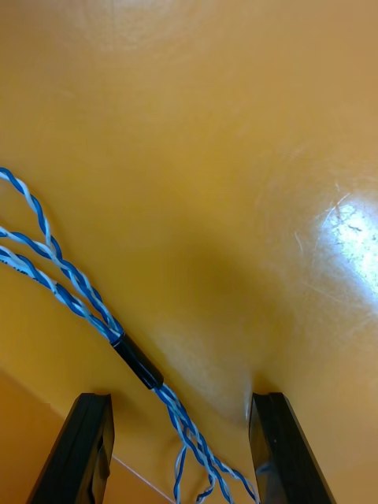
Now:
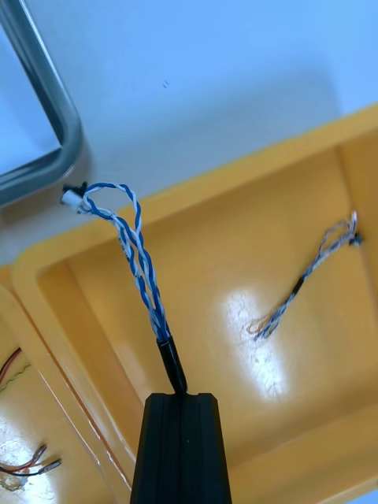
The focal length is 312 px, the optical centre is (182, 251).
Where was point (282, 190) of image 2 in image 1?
out of view
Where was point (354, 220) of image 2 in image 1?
out of view
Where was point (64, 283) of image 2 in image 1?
out of view
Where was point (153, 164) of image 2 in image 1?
out of view
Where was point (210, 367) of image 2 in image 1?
[313, 371]
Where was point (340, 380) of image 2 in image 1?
out of view
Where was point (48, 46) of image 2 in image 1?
out of view
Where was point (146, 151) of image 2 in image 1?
out of view
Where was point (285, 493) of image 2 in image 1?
out of view
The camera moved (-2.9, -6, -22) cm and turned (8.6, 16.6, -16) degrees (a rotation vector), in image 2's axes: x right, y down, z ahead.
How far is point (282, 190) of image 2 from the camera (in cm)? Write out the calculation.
Match in image 1: out of view, so can't triangulate
Depth ≈ 28.5 cm
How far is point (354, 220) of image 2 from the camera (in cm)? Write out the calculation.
Match in image 1: out of view, so can't triangulate
Depth ≈ 30.0 cm
